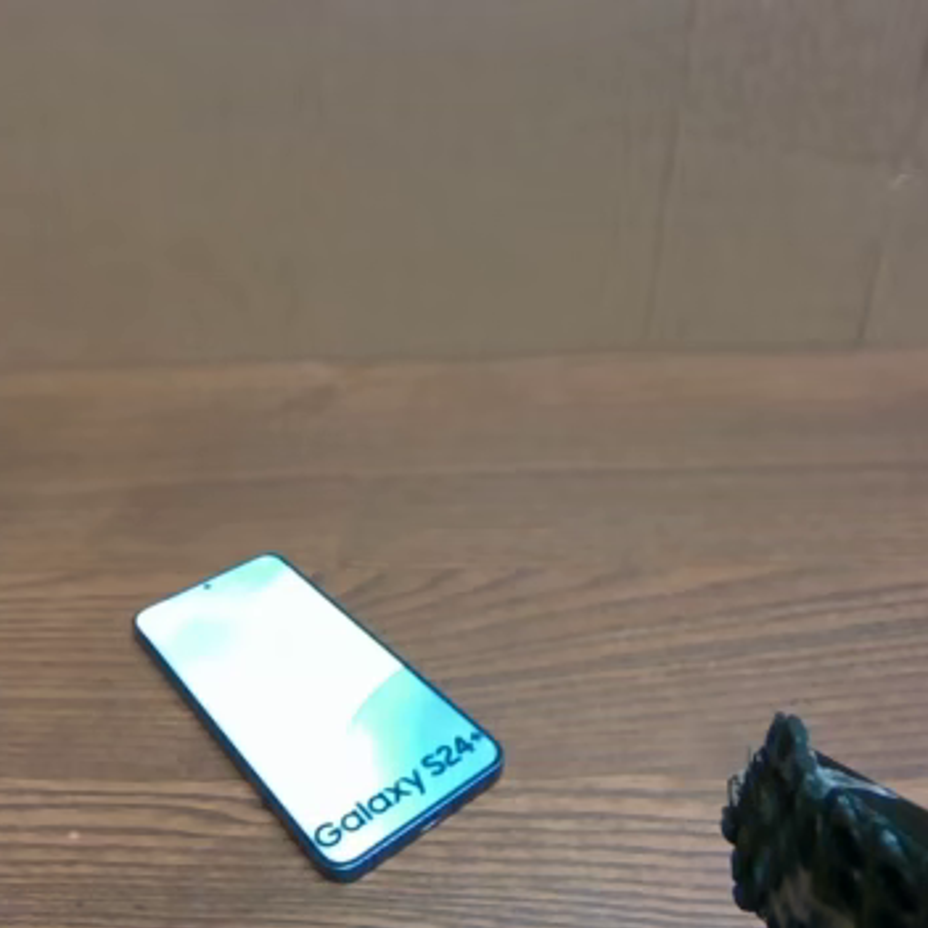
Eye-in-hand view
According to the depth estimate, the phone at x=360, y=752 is 0.300 m from the camera.
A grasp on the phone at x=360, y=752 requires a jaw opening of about 0.073 m.
